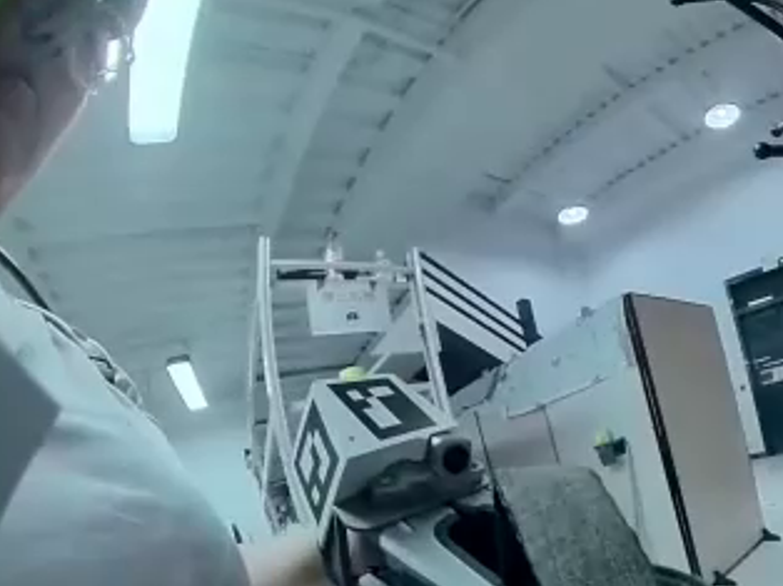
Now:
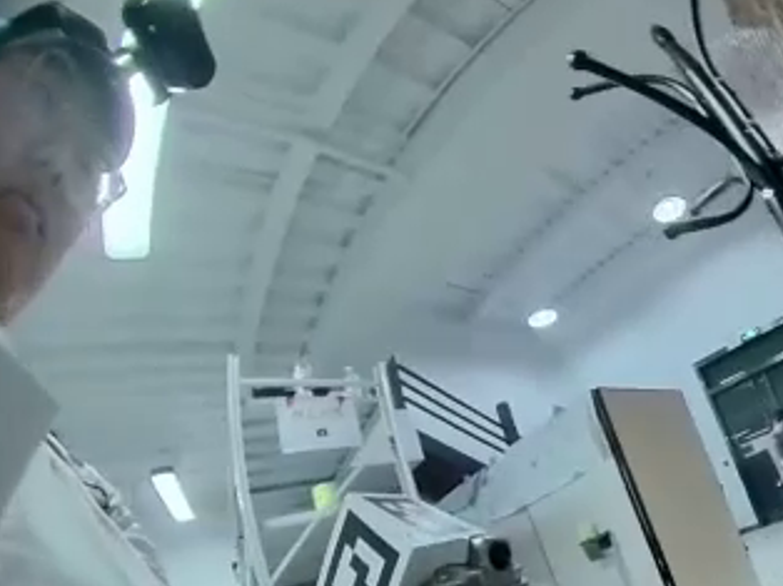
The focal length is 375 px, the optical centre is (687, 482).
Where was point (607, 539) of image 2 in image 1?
[621, 446]
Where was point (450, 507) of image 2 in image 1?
[465, 399]
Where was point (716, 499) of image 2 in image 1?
[733, 421]
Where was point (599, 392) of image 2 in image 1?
[630, 298]
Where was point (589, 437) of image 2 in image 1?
[615, 342]
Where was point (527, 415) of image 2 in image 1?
[551, 314]
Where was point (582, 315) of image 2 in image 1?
[613, 216]
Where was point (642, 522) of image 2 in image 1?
[657, 433]
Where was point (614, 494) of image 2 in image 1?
[633, 403]
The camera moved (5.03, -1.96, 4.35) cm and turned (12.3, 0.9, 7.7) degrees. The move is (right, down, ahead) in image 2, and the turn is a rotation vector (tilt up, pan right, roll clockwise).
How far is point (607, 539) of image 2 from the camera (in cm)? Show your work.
Match in image 1: (621, 446)
Lens distortion: small
Corrected for the turn = (621, 446) rotated by (-12.3, -0.9, -7.7) degrees = (616, 536)
Parallax in x = 616 - 607 = 9 px, too small to triangulate
Estimated depth ≈ 215.0 cm
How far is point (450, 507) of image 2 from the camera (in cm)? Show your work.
Match in image 1: (465, 399)
Lens distortion: too large to triangulate
Estimated depth ≈ 300.6 cm
